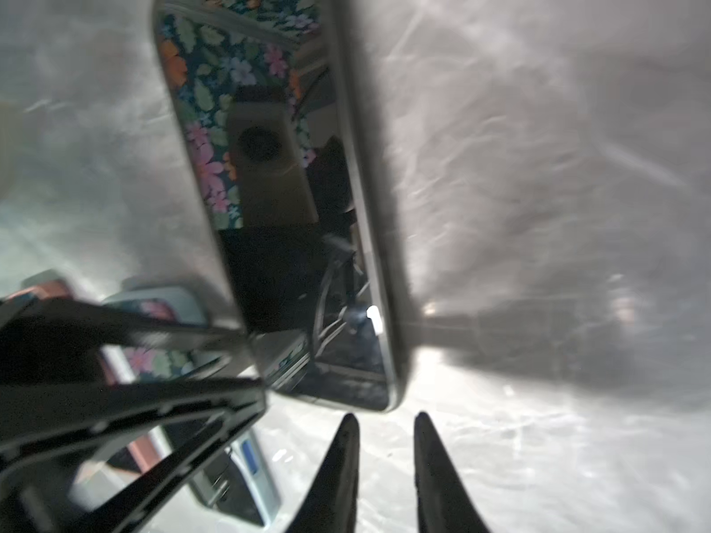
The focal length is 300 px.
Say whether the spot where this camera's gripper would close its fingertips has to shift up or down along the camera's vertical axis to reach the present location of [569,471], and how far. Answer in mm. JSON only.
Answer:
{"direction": "down", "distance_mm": 22}

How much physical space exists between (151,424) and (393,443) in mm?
93

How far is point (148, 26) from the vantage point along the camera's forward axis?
0.120 m

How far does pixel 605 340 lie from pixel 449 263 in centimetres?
5.0

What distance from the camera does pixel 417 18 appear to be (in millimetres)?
79

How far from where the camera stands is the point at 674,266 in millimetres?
71

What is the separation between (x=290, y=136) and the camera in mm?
101

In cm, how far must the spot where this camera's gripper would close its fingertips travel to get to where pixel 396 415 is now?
3.8

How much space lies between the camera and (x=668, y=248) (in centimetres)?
7.0

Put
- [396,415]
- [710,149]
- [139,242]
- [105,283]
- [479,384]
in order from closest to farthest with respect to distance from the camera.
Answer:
1. [710,149]
2. [479,384]
3. [396,415]
4. [139,242]
5. [105,283]

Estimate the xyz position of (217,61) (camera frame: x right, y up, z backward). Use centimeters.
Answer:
(-4.7, 6.6, -10.5)

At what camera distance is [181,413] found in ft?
0.354

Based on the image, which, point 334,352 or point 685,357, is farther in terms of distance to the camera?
point 334,352

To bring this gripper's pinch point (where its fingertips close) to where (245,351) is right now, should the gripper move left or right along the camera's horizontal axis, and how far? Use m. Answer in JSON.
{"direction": "left", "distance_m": 0.058}

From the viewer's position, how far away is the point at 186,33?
10.6 centimetres

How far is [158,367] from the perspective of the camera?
14.5cm

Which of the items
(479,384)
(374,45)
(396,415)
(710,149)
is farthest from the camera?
(396,415)

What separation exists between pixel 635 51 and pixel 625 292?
0.057 metres

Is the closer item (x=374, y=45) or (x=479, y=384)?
(x=374, y=45)

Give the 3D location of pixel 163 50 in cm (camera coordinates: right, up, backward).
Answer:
(-6.8, 7.2, -11.2)

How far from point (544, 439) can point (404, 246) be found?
8.2 cm

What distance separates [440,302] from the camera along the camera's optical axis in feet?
0.339

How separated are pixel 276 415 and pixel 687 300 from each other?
0.175m

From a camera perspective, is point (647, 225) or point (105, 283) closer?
point (647, 225)

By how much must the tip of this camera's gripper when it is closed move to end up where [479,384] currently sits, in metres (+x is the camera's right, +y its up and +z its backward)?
(0.038, 0.007, -0.012)

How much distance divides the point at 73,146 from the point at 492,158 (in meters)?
0.203

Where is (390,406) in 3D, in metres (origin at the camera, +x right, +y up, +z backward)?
(0.015, -0.052, -0.119)
